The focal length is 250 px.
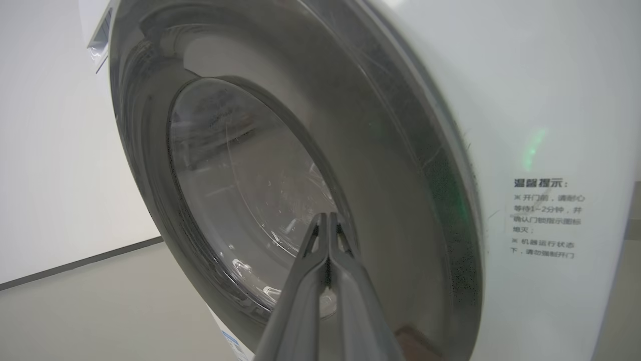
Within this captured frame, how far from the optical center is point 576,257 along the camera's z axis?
0.404 feet

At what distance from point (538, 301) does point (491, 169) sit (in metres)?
0.088

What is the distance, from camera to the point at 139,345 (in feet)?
2.455

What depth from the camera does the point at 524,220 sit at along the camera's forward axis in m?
0.132

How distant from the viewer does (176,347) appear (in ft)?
2.332

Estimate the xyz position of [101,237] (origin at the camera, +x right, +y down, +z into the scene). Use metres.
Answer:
(-1.112, 0.292, 1.215)

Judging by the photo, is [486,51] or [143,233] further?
[143,233]

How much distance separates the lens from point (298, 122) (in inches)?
6.10

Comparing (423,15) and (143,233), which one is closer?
(423,15)

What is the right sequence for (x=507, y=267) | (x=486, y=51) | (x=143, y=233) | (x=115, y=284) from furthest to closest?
(x=143, y=233) > (x=115, y=284) > (x=507, y=267) > (x=486, y=51)

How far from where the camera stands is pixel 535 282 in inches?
5.50

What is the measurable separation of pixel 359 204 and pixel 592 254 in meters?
0.121

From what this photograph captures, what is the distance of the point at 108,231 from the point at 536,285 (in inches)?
64.21

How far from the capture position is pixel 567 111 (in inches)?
4.16

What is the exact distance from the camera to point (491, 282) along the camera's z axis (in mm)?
158

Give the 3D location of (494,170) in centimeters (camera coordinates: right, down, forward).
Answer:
(9.5, -0.5, 13.2)

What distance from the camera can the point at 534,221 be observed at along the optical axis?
0.424 feet

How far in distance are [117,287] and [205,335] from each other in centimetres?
62.7

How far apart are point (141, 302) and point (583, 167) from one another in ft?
4.124

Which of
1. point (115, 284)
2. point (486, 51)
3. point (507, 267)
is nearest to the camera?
point (486, 51)

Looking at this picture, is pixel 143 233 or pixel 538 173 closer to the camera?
pixel 538 173

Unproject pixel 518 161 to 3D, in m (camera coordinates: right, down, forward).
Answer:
(0.102, -0.009, 0.124)

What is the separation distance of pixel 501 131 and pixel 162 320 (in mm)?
1077
